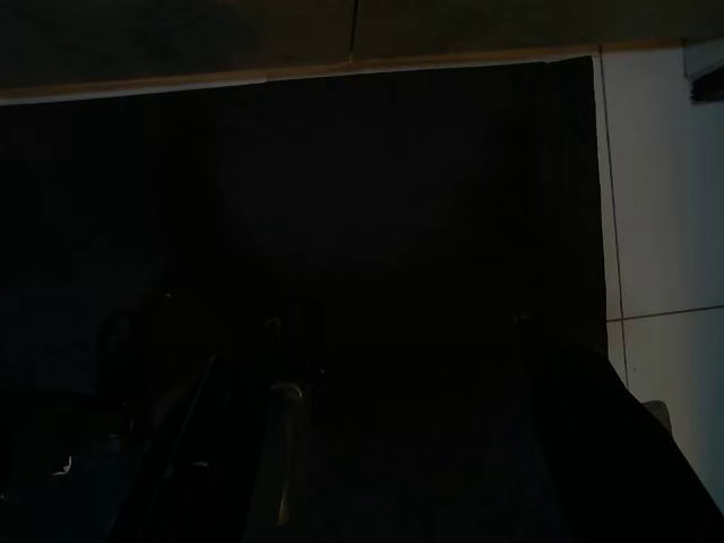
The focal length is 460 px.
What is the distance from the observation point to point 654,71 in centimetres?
65.8

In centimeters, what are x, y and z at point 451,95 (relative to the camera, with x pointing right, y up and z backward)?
(12.7, 23.8, -64.1)

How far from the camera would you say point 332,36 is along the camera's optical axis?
0.518 m

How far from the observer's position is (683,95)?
66.1cm

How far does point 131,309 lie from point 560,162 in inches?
25.21

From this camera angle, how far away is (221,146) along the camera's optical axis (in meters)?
0.633

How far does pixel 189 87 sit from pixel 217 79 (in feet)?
0.137

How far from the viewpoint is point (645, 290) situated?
66.3cm

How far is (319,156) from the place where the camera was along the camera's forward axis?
63.7 cm

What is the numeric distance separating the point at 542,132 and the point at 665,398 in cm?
42.9

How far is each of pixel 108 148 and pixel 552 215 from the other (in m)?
0.633

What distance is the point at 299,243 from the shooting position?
2.102 ft

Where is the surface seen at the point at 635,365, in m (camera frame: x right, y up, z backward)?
(0.400, -0.148, -0.665)

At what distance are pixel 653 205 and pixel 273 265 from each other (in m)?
0.555

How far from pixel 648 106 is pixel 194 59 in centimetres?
62.4

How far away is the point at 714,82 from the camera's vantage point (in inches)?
24.68

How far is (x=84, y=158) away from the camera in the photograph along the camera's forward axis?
0.629m

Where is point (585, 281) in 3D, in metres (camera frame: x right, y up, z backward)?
(0.327, -0.024, -0.666)
